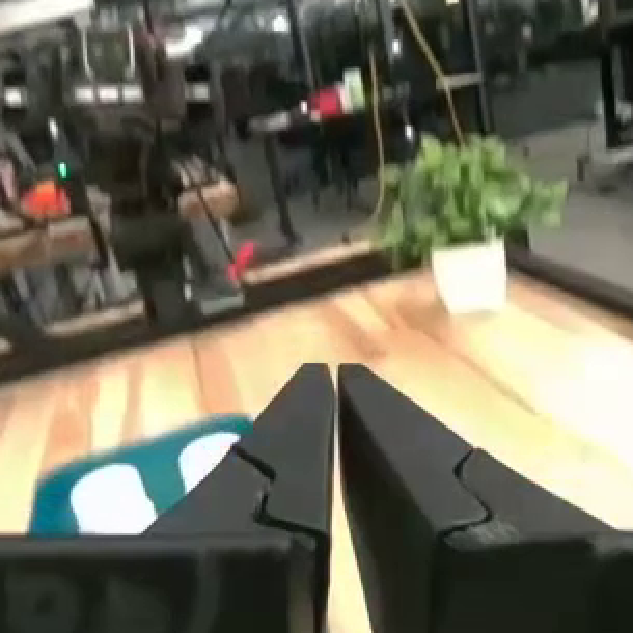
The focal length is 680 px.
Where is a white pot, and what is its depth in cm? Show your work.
Location: (468, 266)
Edges: (437, 284), (506, 272)
Apparent size = sqrt((506 - 437)^2 + (284 - 272)^2) = 70 px
Physical size: about 6.3 cm
Distance = focal length * physical size / apparent size = 680 * 6.3 / 70 = 61.2 cm
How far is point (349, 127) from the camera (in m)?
3.989
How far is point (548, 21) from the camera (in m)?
3.931
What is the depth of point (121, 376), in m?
0.672
